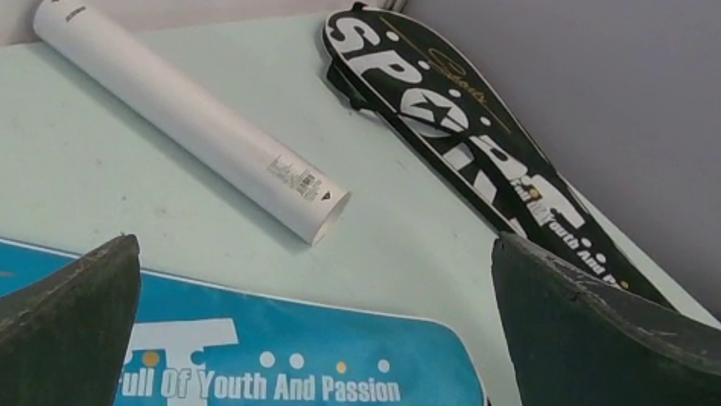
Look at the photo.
quick depth q: does the white shuttle tube need to go farther from the cam or closer to the cam to get to the black SPORT cover at (396,69)? farther
Moving the black SPORT cover at (396,69) toward the blue cover at (236,376): is that a move to the left or to the right in this view? left
If the robot picked up the white shuttle tube, which horizontal direction would it need to carry it to reach the black SPORT cover at (396,69)? right
When the blue cover at (236,376) is moved over to the black SPORT cover at (396,69), does it end up farther from the camera or closer to it? farther
is the white shuttle tube more than 9 cm across
(Y/N) N
In the image, should the blue cover at (236,376) move up or down to reach the white shuttle tube? up
